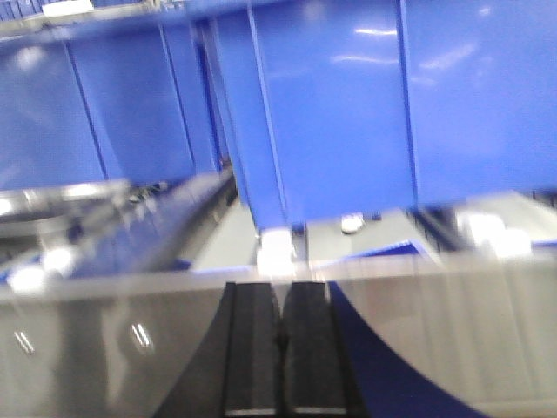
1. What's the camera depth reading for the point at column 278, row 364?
around 8.2 centimetres
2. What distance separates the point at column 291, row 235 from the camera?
around 35.6 centimetres
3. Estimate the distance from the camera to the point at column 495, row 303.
around 23.3 centimetres
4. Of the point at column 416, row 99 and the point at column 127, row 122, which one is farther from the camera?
the point at column 127, row 122
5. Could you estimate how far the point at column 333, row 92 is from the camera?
around 30.6 centimetres
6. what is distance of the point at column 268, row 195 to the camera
around 33.1 centimetres
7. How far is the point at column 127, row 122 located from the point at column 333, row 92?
around 28.3 centimetres
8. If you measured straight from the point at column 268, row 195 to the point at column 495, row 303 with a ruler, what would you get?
around 16.8 centimetres
